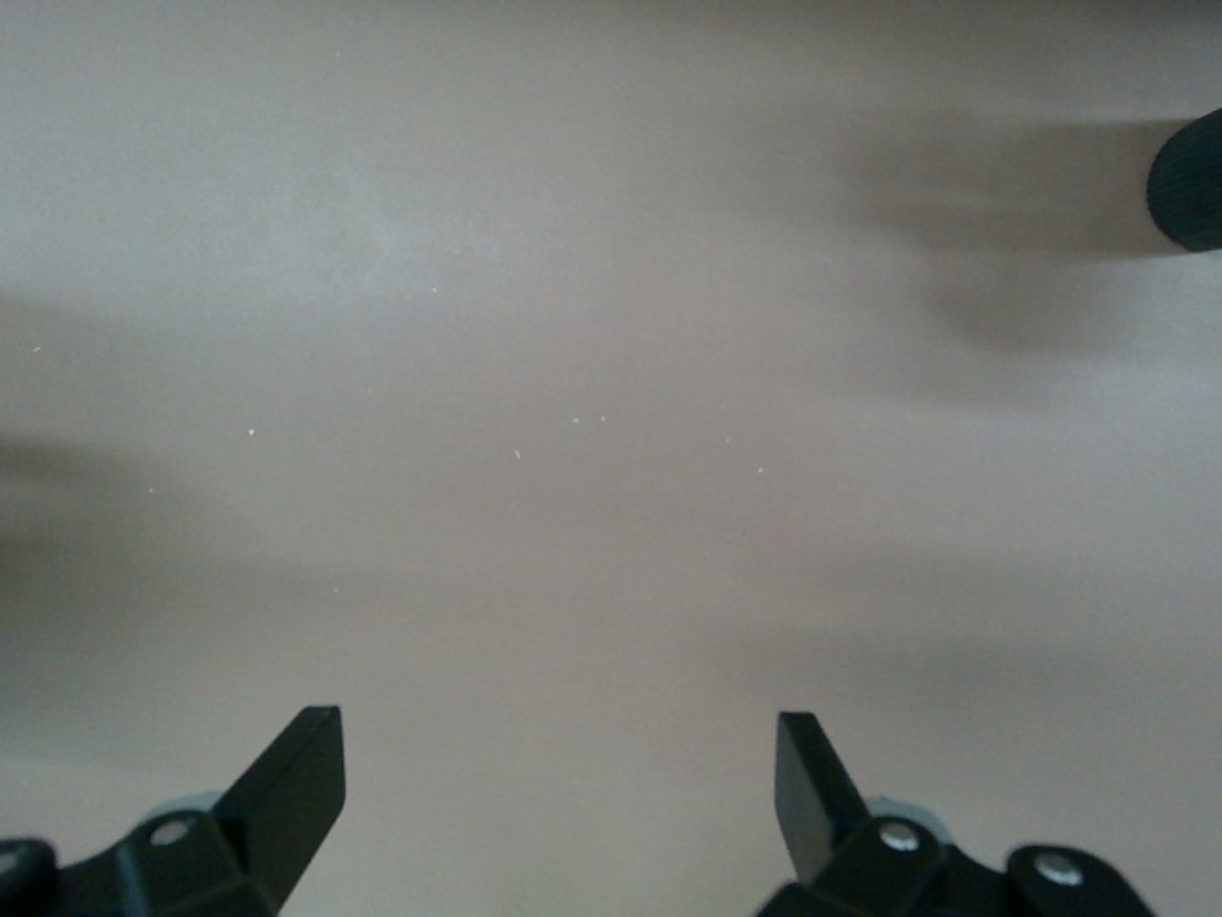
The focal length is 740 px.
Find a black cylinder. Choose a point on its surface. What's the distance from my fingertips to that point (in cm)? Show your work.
Where the fingertips would meet: pixel (567, 730), depth ~ 16.4 cm
Black cylinder: pixel (1186, 172), depth ~ 49.0 cm
Ahead = object depth - fingertip depth = 49.0 - 16.4 = 32.6 cm
Right of the fingertips ~ 39.3 cm
Down from the fingertips ~ -25.3 cm
Straight-line distance = sqrt(ahead**2 + right**2 + down**2) = sqrt(32.6**2 + 39.3**2 + (-25.3)**2) = 57.0 cm
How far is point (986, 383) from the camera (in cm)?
56.6
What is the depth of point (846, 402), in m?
0.574
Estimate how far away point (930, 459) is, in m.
0.576
